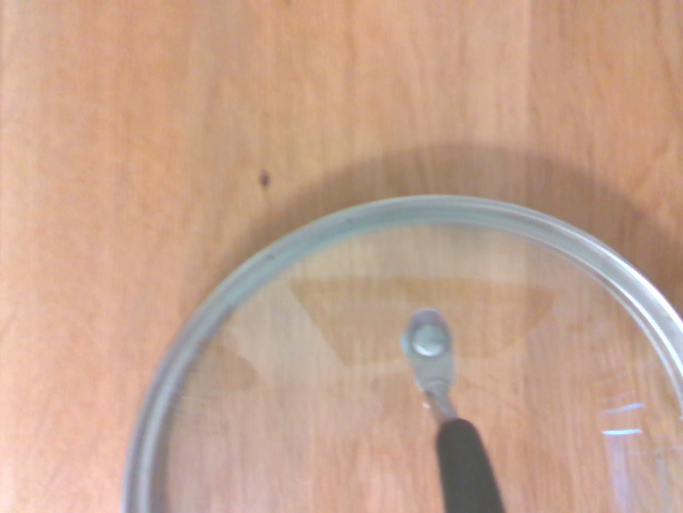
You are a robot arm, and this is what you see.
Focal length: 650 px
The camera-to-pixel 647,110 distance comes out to 0.197 m.
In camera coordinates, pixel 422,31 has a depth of 0.197 m.
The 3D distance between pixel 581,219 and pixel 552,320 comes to 0.032 m.
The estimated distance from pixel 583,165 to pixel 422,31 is 0.063 m.
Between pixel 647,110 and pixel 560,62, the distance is 0.030 m.
